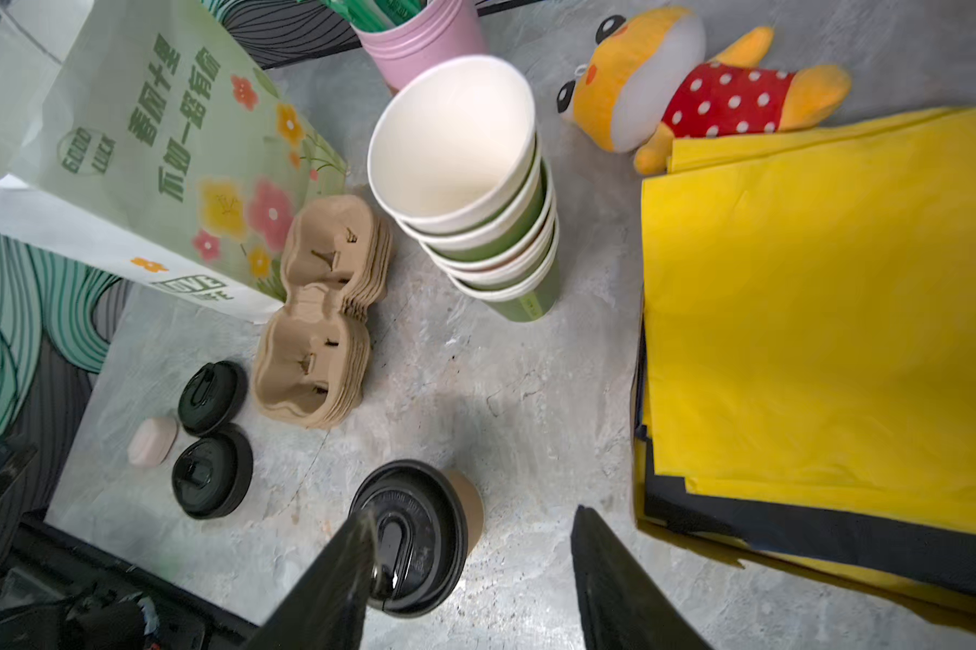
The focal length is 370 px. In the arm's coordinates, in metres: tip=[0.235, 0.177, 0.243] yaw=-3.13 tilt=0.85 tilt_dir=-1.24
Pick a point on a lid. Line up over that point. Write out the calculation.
Lid: pixel (410, 497)
Going straight down, the gripper lands at: (561, 476)
Error right in the picture ≈ -0.087 m
Error up in the picture ≈ -0.008 m
Picture right, in the arm's axes = (cos(yaw), sin(yaw)) = (cos(-3.13), sin(-3.13)) = (-1.000, -0.012)
Picture up, in the arm's axes = (-sin(yaw), cos(yaw)) = (0.012, -1.000)
Move = error right · picture right + error up · picture up = -0.087 · (-1.000, -0.012) + (-0.008) · (0.012, -1.000) = (0.087, 0.009) m
Goal = tip + move = (0.235, 0.177) + (0.087, 0.009) = (0.322, 0.186) m
Distance to move = √(0.087² + 0.009²) = 0.087 m
Lined up already (within 0.02 m)? 0.087 ≥ 0.02, so no
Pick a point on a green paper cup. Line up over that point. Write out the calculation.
Green paper cup: pixel (522, 301)
Going straight down, the gripper lands at: (561, 476)
Error right in the picture ≈ -0.010 m
Error up in the picture ≈ 0.118 m
Picture right, in the arm's axes = (cos(yaw), sin(yaw)) = (cos(-3.13), sin(-3.13)) = (-1.000, -0.012)
Picture up, in the arm's axes = (-sin(yaw), cos(yaw)) = (0.012, -1.000)
Move = error right · picture right + error up · picture up = -0.010 · (-1.000, -0.012) + 0.118 · (0.012, -1.000) = (0.011, -0.118) m
Goal = tip + move = (0.235, 0.177) + (0.011, -0.118) = (0.246, 0.059) m
Distance to move = √(0.011² + (-0.118)²) = 0.119 m
Lined up already (within 0.02 m)? 0.119 ≥ 0.02, so no
